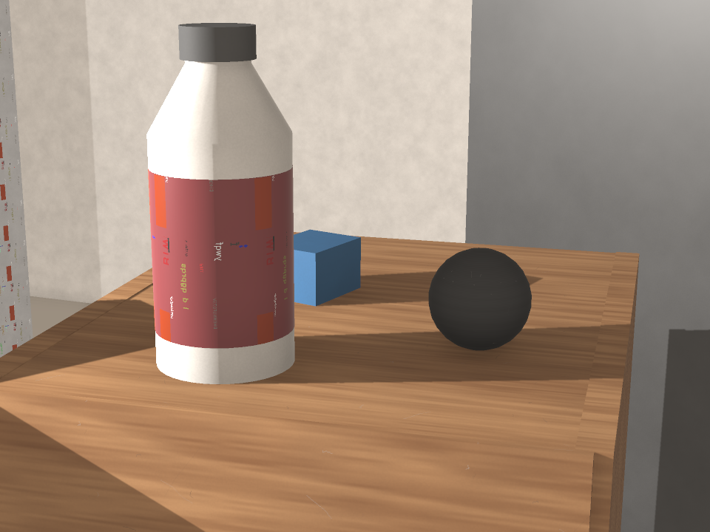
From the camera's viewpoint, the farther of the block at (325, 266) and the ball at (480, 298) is the block.
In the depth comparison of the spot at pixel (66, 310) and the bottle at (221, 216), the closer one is the bottle at (221, 216).
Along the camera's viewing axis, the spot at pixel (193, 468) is 44 cm out.
